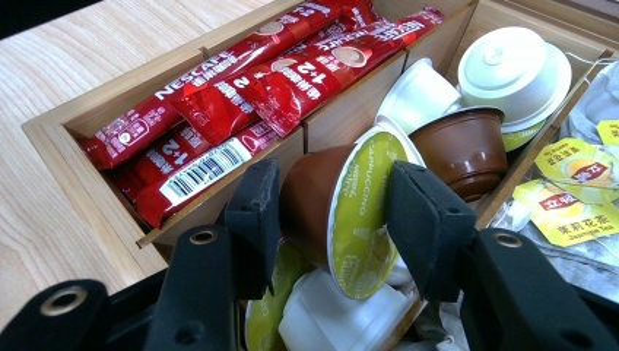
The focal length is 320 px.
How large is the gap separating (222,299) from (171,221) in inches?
2.22

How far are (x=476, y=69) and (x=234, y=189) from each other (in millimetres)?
130

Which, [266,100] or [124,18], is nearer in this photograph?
[266,100]

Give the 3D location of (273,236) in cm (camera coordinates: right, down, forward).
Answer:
(-0.9, 1.6, 8.2)

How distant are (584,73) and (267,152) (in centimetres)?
15.3

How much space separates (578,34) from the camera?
15.8 centimetres

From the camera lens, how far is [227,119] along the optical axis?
12.0 centimetres

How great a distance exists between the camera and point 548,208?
0.414 feet

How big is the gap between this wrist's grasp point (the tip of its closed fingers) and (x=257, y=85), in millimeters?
53

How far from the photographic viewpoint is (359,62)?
0.139m

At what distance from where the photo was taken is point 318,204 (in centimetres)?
8.0

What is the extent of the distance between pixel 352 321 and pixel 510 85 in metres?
0.130

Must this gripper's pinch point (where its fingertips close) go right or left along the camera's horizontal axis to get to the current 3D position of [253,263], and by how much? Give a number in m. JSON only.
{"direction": "left", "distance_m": 0.022}

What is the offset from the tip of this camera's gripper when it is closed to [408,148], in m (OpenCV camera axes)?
(0.029, -0.017, 0.008)

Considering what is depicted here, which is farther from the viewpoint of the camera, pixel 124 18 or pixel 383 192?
pixel 124 18

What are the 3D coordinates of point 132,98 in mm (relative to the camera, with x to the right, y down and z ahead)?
(-76, -33, 136)

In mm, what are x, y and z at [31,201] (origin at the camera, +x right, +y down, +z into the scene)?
(-164, 15, 187)

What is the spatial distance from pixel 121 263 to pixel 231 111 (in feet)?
0.208

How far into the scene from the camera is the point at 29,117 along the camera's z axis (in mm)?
223

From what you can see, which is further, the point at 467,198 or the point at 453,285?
the point at 467,198

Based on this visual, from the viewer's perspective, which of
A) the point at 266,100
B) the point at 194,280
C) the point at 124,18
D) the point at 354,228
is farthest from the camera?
the point at 124,18

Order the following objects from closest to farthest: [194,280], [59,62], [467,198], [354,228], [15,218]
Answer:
1. [194,280]
2. [354,228]
3. [467,198]
4. [15,218]
5. [59,62]

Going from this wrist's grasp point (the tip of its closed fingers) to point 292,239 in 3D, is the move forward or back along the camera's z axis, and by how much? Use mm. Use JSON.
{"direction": "back", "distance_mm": 23}

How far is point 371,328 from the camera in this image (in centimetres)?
8.5

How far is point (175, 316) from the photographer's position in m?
0.049

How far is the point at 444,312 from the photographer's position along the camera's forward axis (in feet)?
0.325

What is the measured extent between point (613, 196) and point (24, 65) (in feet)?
1.262
